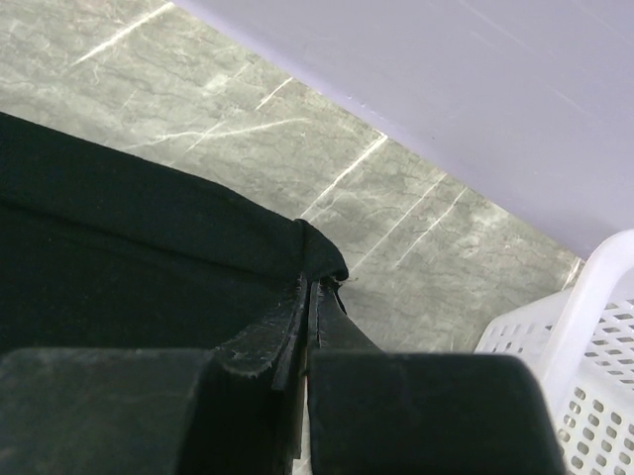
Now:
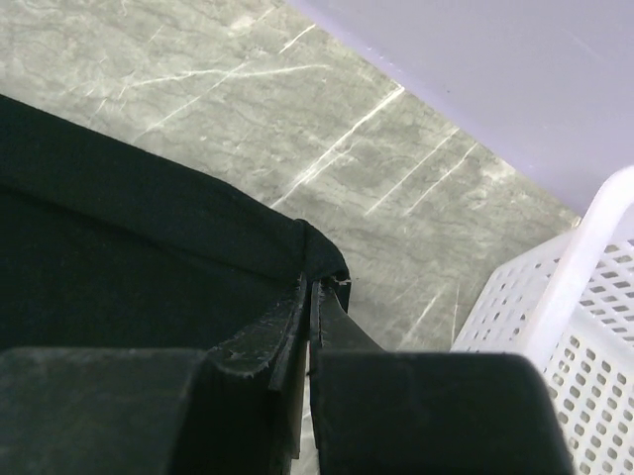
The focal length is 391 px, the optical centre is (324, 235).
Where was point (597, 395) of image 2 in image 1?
[608, 450]
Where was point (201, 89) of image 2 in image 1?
[176, 153]
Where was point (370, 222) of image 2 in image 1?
[356, 279]
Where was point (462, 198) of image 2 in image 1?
[452, 247]
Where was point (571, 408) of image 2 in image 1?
[579, 465]
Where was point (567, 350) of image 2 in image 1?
[572, 403]
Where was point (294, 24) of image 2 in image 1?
[271, 78]
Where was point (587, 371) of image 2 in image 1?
[596, 424]
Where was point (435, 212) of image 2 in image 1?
[424, 263]
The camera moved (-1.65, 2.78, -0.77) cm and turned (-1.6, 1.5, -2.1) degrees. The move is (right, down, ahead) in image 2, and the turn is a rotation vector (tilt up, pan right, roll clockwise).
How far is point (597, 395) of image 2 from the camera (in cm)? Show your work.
Same point in image 1: (608, 450)
Lens distortion: small
Corrected for the turn = (608, 450) rotated by (1.6, -1.5, 2.1) degrees = (581, 442)
Disparity in y = 442 - 395 = 47 px
Pixels from centre = 442 - 235 = 207 px
Depth = (focal length * move down - pixels from centre * move ahead) / disparity = (391 * 2.78 - 207 * (-0.77)) / 47 = (1086.98 - (-159.39)) / 47 = 1246.37 / 47 = 26.5 cm
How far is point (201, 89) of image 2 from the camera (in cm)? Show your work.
Same point in image 1: (176, 153)
Lens distortion: small
Corrected for the turn = (176, 153) rotated by (1.6, -1.5, 2.1) degrees = (167, 135)
Disparity in y = 135 - 89 = 46 px
Pixels from centre = 135 - 235 = -100 px
Depth = (focal length * move down - pixels from centre * move ahead) / disparity = (391 * 2.78 - (-100) * (-0.77)) / 46 = (1086.98 - 77) / 46 = 1009.98 / 46 = 22.0 cm
